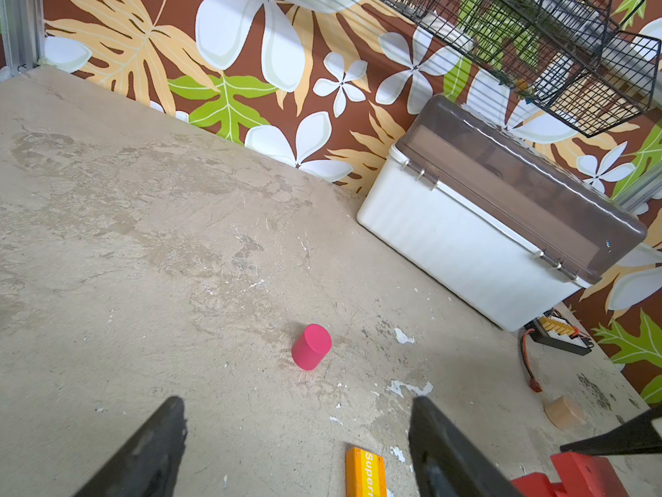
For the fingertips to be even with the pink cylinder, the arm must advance 152 mm.
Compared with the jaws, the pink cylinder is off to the right.
